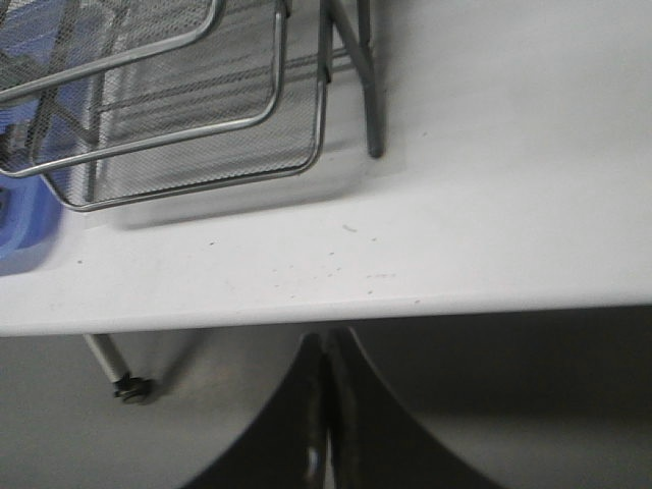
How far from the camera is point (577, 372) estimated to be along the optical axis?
2.924 feet

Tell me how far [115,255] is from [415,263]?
0.267 metres

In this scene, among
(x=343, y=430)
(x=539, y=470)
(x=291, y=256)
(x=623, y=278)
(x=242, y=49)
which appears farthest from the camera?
(x=539, y=470)

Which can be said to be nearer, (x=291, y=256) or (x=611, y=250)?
(x=611, y=250)

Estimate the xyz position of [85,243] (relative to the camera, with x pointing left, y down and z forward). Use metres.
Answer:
(0.217, 0.010, 0.462)

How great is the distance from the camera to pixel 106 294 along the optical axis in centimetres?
42.8

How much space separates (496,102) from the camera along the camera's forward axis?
13.50 inches

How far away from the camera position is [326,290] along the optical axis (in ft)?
1.133

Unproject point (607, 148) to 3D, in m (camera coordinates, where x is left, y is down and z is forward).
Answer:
(-0.171, -0.051, 0.304)

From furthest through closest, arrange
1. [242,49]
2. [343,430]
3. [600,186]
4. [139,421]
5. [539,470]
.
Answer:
[139,421] > [539,470] > [242,49] > [600,186] > [343,430]

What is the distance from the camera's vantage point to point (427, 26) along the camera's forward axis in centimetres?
38.8

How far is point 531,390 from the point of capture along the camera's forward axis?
0.915 m

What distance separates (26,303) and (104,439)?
3.250ft

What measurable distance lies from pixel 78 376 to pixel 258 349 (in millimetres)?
572

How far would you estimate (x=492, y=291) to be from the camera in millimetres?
302

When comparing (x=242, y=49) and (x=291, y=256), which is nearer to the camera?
(x=291, y=256)

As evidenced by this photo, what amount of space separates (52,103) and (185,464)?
0.991 meters

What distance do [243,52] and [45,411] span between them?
4.462 ft

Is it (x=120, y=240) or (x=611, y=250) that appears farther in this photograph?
(x=120, y=240)

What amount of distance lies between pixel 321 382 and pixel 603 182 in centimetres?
27.3

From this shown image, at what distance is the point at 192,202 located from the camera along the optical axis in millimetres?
425

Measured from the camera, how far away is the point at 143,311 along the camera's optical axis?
0.406 m

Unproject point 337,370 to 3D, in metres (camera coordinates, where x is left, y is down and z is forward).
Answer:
(-0.003, 0.025, 0.092)
